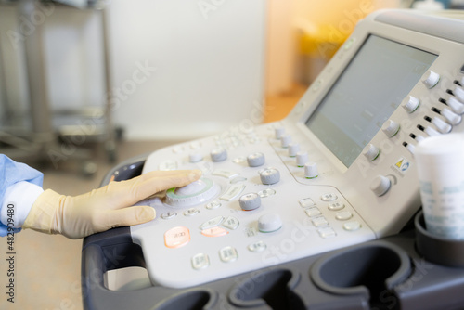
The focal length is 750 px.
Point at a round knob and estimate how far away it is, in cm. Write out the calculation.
Location: (191, 193)
Endpoints: (165, 200), (217, 186)
Size in pixels = √((217 − 165)² + (200 − 186)²) = 54 px
Real size ≈ 5.9 cm
Distance from the camera = focal length × real size / size in pixels = 750 × 5.9 / 54 = 81.9 cm
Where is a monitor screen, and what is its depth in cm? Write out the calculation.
Location: (367, 95)
Endpoints: (325, 145), (407, 45)
Size in pixels = √((407 − 325)² + (145 − 45)²) = 129 px
Real size ≈ 15.1 cm
Distance from the camera = focal length × real size / size in pixels = 750 × 15.1 / 129 = 87.8 cm
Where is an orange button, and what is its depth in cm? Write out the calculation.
Location: (214, 232)
Endpoints: (201, 232), (228, 232)
Size in pixels = 228 − 201 = 27 px
Real size ≈ 2.7 cm
Distance from the camera = focal length × real size / size in pixels = 750 × 2.7 / 27 = 75.0 cm
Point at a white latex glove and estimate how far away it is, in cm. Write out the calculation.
Location: (104, 205)
Endpoints: (22, 226), (199, 177)
Size in pixels = √((199 − 22)² + (226 − 177)²) = 184 px
Real size ≈ 20.1 cm
Distance from the camera = focal length × real size / size in pixels = 750 × 20.1 / 184 = 81.9 cm
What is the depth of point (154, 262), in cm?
71.8
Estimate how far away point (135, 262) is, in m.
0.792
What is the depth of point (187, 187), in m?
0.829
